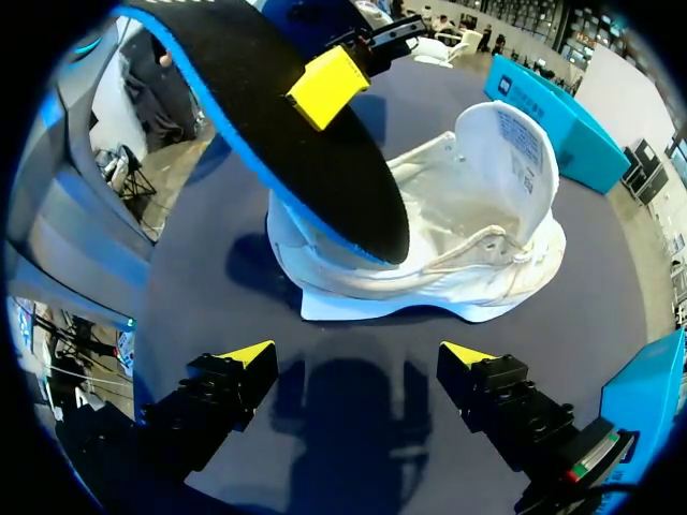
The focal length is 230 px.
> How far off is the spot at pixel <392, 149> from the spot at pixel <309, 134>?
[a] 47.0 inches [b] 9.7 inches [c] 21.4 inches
b
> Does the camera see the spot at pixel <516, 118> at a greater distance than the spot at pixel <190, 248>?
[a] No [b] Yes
a
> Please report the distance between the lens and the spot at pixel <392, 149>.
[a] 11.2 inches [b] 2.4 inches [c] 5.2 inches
a
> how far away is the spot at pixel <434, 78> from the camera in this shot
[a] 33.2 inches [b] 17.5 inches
b
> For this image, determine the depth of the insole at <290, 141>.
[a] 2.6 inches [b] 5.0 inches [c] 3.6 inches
a
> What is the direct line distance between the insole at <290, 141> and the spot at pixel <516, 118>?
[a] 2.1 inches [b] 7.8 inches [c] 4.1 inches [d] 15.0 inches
c
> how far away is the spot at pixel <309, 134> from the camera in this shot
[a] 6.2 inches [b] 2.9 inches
b
